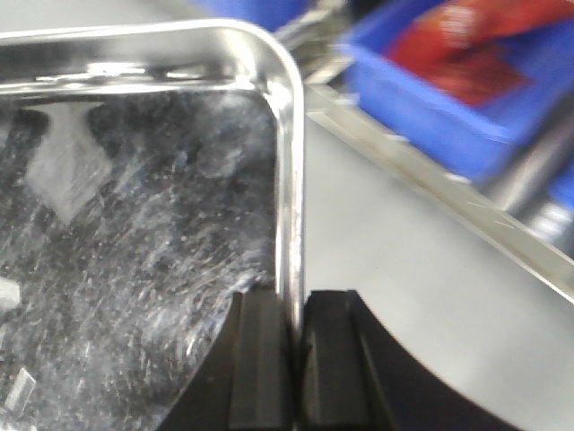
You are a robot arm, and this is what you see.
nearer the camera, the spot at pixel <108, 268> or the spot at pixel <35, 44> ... spot at pixel <108, 268>
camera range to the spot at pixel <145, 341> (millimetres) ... 134
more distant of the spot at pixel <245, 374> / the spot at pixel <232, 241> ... spot at pixel <232, 241>
